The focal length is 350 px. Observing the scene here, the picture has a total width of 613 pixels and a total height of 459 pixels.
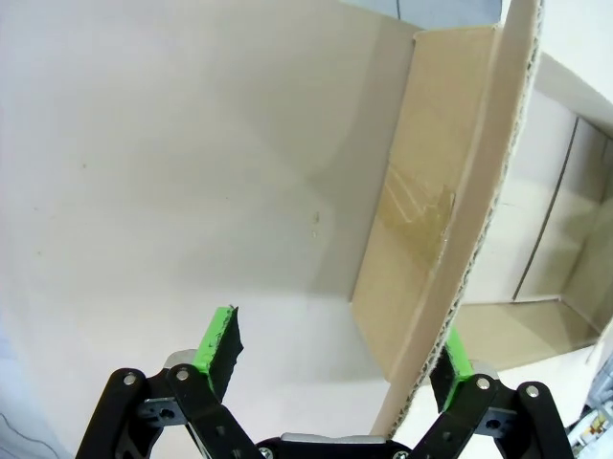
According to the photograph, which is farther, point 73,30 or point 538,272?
point 538,272

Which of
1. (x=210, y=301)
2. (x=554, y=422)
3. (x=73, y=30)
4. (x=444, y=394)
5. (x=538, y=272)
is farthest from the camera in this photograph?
(x=538, y=272)

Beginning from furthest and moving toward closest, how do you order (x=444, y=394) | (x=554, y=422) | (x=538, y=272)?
(x=538, y=272)
(x=444, y=394)
(x=554, y=422)

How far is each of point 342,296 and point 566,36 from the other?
288 mm

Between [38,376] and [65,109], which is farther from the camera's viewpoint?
[38,376]

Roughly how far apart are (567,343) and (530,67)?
0.361m

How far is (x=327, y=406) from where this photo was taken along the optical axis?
0.401 m

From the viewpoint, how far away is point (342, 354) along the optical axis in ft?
1.184

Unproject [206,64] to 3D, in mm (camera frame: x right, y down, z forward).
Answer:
(-70, -119, 217)

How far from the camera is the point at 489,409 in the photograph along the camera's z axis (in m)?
0.088

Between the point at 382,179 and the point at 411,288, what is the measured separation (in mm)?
100

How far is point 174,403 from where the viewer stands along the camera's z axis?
9.2cm

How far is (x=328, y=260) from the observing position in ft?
0.999

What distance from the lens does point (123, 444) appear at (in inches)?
2.89

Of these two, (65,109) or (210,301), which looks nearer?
(65,109)

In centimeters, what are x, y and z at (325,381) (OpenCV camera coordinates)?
(2.2, 16.8, 37.6)

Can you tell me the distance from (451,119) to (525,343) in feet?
0.845

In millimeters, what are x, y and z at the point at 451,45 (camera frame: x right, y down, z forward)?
(91, -119, 182)

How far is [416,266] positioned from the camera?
0.221 m

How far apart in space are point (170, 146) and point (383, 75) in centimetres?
16.9

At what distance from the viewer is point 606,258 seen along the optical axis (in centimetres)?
33.4

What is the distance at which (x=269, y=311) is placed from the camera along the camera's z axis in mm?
316

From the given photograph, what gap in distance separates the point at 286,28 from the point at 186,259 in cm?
19.8
